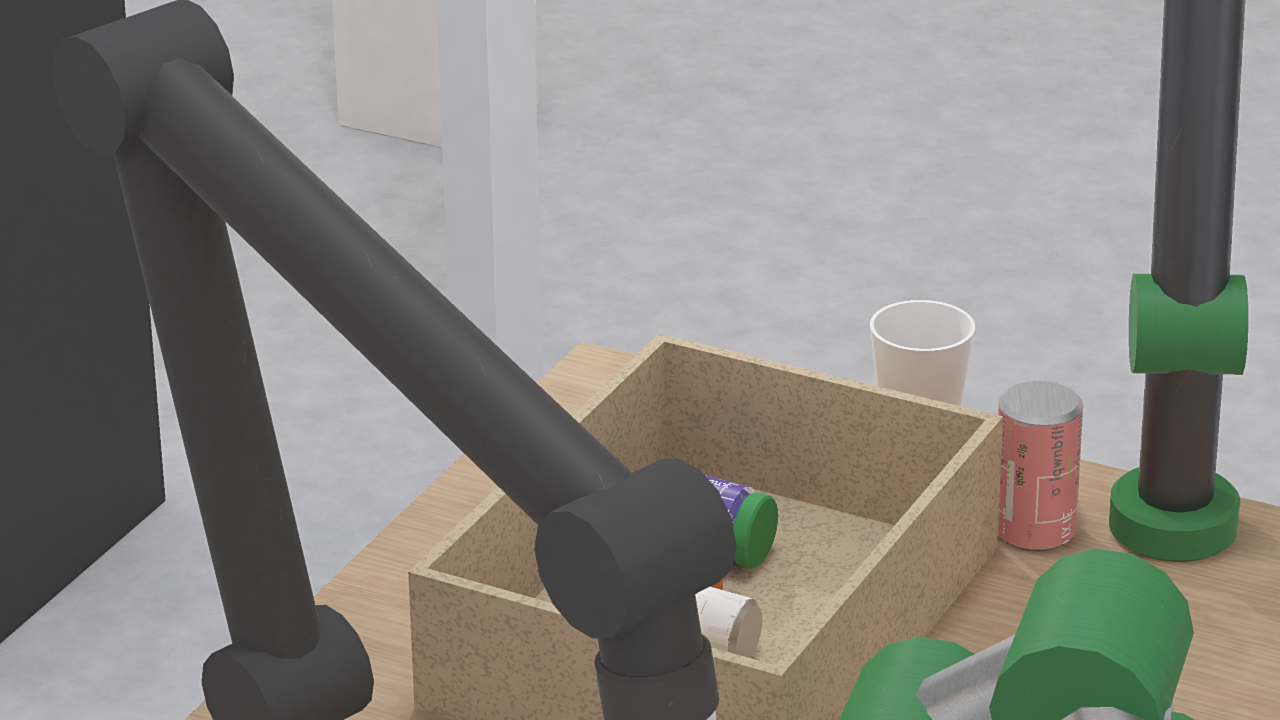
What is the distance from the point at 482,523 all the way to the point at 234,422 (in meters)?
0.328

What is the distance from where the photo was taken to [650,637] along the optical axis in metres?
2.230

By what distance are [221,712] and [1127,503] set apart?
77.7 cm

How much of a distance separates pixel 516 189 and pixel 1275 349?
108.0 centimetres

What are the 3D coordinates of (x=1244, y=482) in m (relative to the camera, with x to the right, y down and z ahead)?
(0.764, 0.155, 4.766)

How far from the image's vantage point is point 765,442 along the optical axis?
9.958ft

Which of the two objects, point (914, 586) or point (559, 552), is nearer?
point (559, 552)

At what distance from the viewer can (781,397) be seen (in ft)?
9.867

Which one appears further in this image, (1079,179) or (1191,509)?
(1079,179)

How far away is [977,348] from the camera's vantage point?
5.075 meters

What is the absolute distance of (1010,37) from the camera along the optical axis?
5.952 metres

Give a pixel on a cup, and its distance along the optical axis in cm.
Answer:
[922, 349], 304.2 cm

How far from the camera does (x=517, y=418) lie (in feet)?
7.429

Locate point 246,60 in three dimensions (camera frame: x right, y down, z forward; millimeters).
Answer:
(-616, -468, 5901)

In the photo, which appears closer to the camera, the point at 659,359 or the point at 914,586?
the point at 914,586

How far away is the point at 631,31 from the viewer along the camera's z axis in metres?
5.984

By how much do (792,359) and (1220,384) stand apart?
2140mm

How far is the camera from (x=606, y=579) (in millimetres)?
2195
